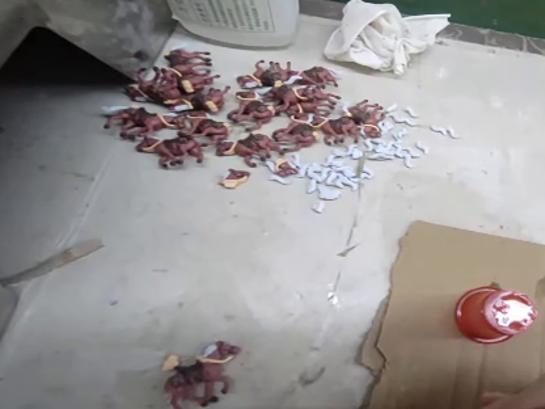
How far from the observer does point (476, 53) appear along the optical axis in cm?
28.7

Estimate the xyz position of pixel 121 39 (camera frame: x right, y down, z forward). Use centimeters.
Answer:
(-7.2, -11.4, 26.1)

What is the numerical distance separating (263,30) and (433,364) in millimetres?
276

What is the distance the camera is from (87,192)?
264mm

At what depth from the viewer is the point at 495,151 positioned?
0.249 meters

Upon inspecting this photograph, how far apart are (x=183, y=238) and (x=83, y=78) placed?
0.140m

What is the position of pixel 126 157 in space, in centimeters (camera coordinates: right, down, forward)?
(-7.1, -3.4, 27.0)

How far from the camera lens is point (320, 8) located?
31.4cm

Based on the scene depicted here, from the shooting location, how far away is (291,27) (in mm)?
287

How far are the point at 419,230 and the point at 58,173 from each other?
0.627ft

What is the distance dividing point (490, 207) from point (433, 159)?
5.6cm

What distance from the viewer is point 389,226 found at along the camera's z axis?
0.771 ft

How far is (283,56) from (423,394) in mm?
278

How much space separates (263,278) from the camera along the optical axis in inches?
9.14

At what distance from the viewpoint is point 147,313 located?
0.233 meters

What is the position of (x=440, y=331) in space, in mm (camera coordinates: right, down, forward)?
(84, 89, 201)

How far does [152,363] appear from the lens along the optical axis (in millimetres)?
221
